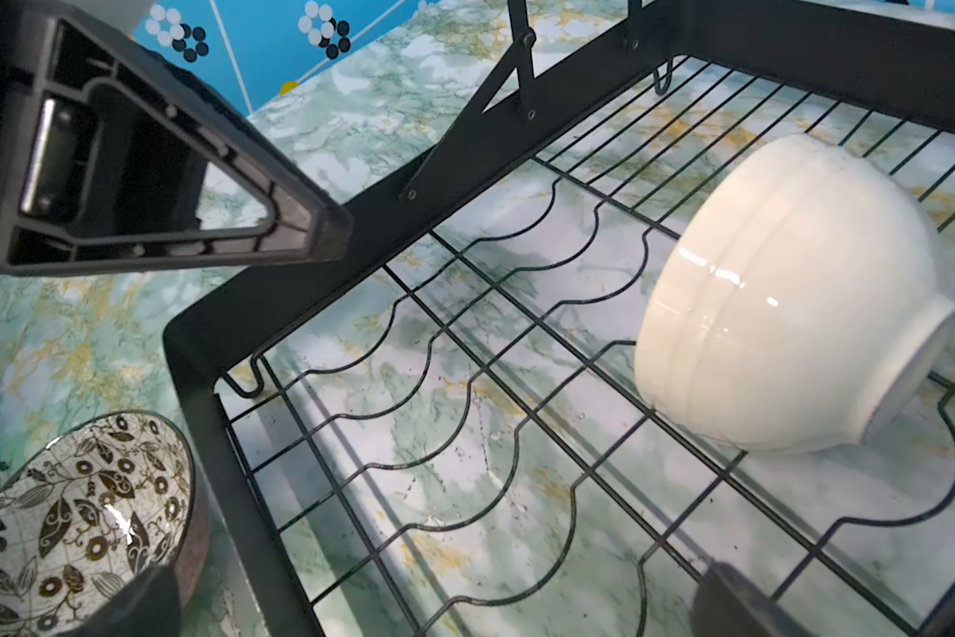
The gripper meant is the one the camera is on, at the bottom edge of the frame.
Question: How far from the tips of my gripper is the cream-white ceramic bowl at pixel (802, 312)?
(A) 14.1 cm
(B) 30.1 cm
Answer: (A)

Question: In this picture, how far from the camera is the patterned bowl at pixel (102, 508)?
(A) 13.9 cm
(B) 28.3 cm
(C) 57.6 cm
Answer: (B)

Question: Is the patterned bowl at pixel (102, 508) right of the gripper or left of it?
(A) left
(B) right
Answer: (A)

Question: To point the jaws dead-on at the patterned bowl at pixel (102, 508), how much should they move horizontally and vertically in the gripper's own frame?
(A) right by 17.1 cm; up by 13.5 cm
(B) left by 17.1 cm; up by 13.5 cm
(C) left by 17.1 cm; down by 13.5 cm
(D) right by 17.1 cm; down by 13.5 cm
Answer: (C)

